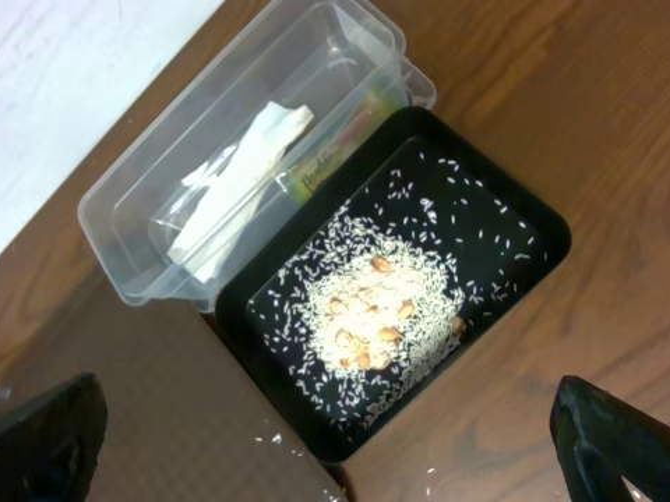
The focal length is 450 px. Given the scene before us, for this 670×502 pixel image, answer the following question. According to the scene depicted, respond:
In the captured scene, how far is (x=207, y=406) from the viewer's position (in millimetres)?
449

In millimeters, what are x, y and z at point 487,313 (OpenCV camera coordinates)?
(126, 52, 379)

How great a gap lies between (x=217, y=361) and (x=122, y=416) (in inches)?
5.17

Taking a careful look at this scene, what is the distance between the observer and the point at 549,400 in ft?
1.161

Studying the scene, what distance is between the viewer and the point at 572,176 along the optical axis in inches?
14.91

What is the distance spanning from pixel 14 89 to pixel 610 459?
22.96 inches

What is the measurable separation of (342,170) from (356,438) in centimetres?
23.8

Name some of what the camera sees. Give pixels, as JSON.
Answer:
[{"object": "clear tub", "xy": [119, 222]}]

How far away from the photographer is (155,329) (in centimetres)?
48.7

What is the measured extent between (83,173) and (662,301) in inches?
24.70

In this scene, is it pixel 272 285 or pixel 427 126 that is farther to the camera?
pixel 272 285

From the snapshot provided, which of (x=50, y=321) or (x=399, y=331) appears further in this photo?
(x=50, y=321)

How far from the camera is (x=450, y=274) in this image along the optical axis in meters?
0.395

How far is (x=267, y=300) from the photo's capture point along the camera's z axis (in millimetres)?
448

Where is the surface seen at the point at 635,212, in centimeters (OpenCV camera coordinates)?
(23.5, -3.0, 35.8)

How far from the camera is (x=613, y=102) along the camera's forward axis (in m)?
0.379

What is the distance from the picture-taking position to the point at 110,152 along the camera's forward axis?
1.839 ft

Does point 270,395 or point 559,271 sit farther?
point 270,395
